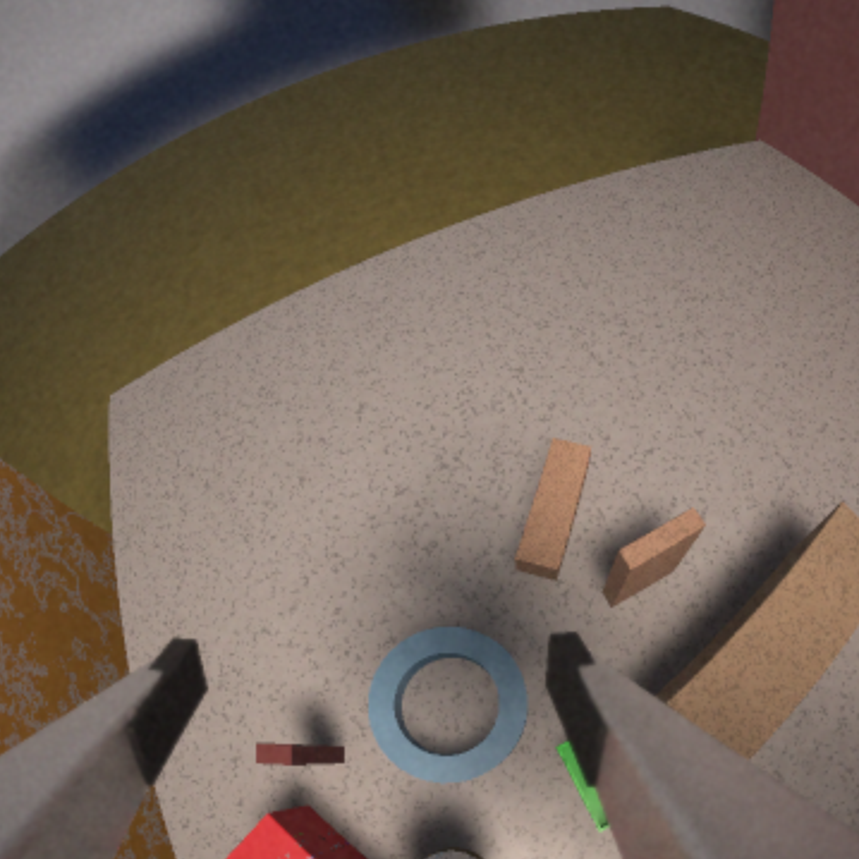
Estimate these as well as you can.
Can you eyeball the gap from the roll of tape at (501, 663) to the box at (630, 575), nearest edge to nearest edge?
8.6 cm
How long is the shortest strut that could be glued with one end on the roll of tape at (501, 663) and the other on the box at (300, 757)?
3.2 cm
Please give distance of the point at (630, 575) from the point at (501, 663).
11.2 cm
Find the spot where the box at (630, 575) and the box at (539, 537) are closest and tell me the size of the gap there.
3.7 cm
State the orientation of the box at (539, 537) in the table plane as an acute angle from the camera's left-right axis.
69°
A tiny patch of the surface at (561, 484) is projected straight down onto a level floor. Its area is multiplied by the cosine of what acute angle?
0°
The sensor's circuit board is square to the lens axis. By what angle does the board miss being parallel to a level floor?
36°
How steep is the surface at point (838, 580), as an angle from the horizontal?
0°
